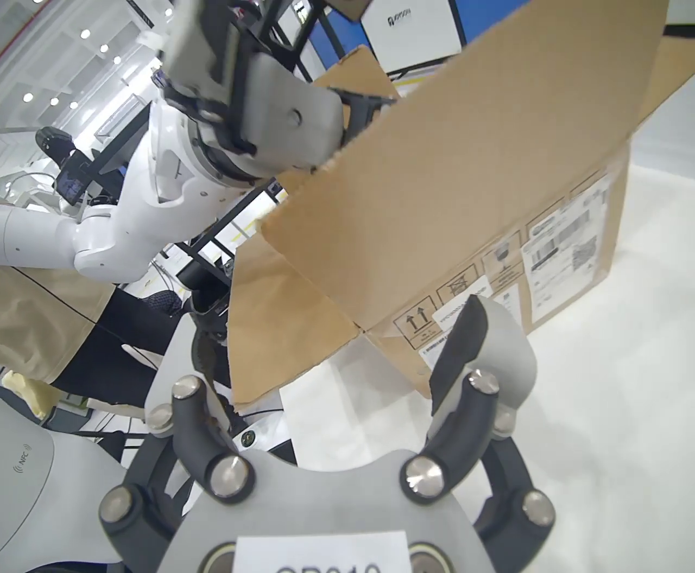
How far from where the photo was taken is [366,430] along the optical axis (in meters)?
0.321

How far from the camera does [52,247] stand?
0.384 meters

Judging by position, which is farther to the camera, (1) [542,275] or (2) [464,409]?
(1) [542,275]

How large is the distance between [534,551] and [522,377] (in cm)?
4.1

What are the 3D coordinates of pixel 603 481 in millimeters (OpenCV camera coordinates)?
(206, 152, 189)

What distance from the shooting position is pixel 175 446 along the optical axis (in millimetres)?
67

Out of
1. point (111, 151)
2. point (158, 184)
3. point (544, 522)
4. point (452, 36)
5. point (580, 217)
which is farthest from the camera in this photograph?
point (452, 36)

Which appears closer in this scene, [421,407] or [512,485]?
[512,485]

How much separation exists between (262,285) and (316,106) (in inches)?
8.37

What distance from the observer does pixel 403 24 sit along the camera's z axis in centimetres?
249.0

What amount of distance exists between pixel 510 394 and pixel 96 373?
1.004m

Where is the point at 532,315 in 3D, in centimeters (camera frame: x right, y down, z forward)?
(18.9, 2.8, 25.8)

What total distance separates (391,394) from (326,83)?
1.501ft

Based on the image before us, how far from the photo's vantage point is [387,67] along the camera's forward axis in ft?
9.975

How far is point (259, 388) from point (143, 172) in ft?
0.806

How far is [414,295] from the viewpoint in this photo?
0.182m

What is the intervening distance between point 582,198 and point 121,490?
0.279m

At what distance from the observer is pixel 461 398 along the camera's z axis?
7.3 centimetres

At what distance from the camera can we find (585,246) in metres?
0.214

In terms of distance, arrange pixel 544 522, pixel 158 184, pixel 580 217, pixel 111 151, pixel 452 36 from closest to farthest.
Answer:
pixel 544 522 → pixel 580 217 → pixel 158 184 → pixel 111 151 → pixel 452 36

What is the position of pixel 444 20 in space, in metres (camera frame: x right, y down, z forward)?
(0.922, -2.427, 2.170)

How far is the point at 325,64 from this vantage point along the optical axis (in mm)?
3434
